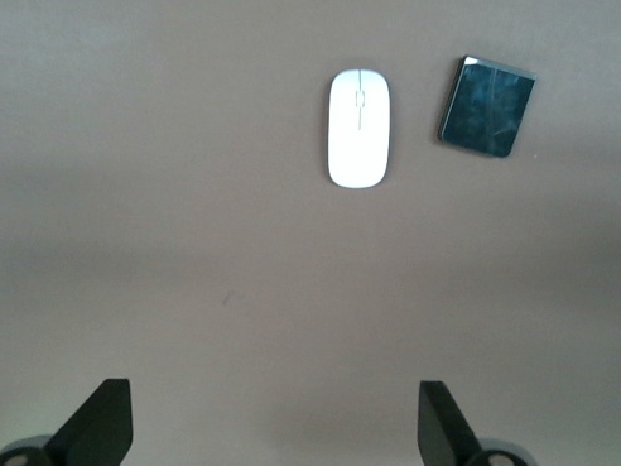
Question: How long is the mouse, measured along its longest visible side?
Answer: 11.1 cm

Question: From this photo, how wide is the mouse?
Answer: 5.7 cm

